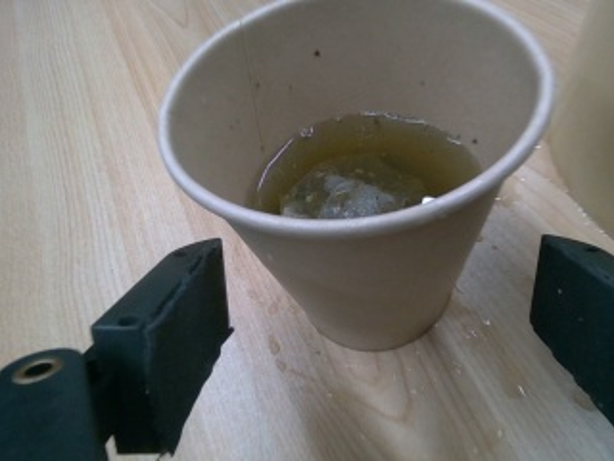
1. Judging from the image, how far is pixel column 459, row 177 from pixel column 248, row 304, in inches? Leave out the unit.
3.4
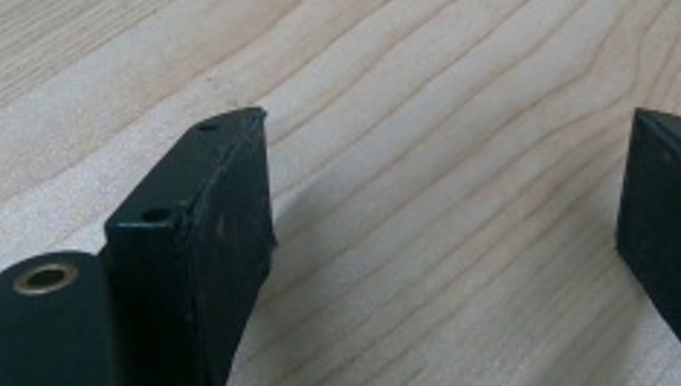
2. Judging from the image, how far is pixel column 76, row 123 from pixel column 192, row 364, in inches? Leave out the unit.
2.6
